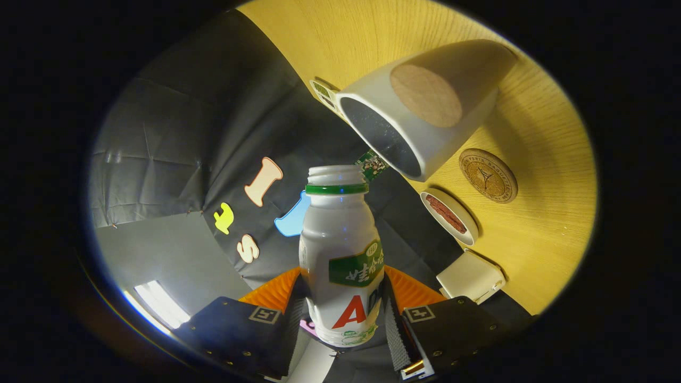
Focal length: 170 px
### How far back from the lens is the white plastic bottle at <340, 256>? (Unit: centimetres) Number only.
9.2

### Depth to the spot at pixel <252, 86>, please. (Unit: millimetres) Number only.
616

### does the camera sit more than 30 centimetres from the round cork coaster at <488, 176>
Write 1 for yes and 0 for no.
0

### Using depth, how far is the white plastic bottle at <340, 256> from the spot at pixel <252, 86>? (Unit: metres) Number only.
0.992

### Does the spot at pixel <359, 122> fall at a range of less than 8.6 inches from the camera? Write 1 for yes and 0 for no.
1

